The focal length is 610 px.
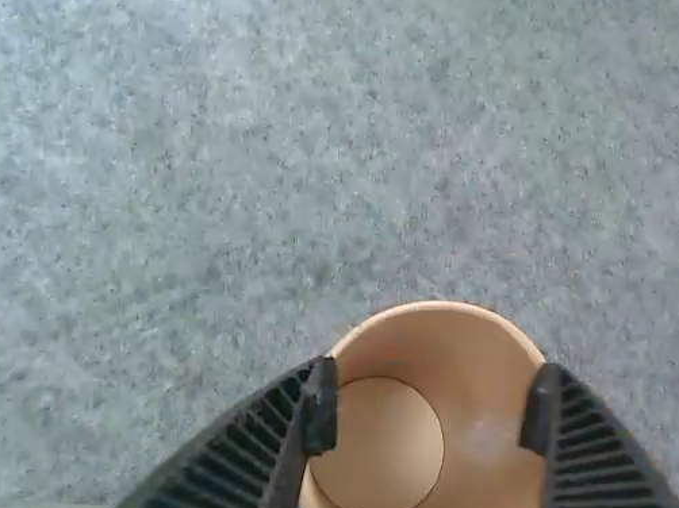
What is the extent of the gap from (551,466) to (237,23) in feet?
0.891

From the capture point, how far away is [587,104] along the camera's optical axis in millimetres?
338

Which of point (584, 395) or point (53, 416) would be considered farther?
point (53, 416)

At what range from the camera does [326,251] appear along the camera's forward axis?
289mm

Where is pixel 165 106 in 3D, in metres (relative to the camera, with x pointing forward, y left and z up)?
(0.292, 0.080, 0.068)

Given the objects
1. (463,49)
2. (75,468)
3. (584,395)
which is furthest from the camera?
(463,49)

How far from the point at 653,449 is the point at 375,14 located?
260 millimetres

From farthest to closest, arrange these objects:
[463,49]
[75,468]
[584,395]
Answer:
1. [463,49]
2. [75,468]
3. [584,395]

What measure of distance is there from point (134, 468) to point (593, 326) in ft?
0.722

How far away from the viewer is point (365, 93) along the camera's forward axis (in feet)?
1.033

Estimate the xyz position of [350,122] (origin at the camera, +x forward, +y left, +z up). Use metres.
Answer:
(0.309, -0.006, 0.066)

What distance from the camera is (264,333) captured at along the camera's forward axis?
0.273 m

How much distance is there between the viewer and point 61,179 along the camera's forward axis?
27.3cm

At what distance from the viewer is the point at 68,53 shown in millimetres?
290

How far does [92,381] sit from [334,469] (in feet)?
0.345

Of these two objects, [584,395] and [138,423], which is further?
[138,423]

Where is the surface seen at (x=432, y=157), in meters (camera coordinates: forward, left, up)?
(0.312, -0.047, 0.049)

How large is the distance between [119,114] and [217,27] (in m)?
0.065

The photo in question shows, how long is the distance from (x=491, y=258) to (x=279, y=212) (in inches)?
4.19

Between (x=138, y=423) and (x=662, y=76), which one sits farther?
(x=662, y=76)

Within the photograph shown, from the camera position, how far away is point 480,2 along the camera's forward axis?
345 millimetres

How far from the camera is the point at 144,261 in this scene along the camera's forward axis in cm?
27.1

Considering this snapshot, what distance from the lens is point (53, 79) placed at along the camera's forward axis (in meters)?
0.285
